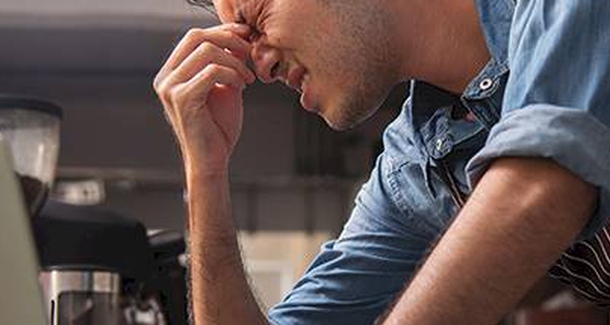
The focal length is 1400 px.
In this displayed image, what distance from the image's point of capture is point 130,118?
28.4ft

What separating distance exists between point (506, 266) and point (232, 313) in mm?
526

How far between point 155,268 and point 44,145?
686 millimetres

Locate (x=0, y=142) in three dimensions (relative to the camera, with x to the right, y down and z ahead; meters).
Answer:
(-0.16, -0.01, 0.73)

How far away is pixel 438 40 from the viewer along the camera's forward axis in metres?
1.44

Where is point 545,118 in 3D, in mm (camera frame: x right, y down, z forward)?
(169, -31, 992)

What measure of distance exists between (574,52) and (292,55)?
509mm

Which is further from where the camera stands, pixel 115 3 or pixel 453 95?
pixel 115 3

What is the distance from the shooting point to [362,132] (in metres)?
8.57

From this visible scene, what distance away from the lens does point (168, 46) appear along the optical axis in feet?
21.3

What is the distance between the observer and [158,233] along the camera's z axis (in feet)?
9.69

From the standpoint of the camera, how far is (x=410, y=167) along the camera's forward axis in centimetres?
151

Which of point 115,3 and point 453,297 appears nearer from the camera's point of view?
point 453,297

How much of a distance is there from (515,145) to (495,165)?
0.04m

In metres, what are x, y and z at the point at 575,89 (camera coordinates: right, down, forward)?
(0.19, -0.05, 1.01)

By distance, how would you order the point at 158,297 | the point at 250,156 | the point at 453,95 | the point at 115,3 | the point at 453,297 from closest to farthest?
the point at 453,297
the point at 453,95
the point at 158,297
the point at 115,3
the point at 250,156

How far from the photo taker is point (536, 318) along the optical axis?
228 inches

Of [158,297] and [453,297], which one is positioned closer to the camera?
[453,297]

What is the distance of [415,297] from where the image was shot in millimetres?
1020

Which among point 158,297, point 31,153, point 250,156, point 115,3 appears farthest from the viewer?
point 250,156

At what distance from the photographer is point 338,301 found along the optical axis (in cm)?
156

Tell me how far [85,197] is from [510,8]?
5454 mm

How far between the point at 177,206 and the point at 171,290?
19.8 ft
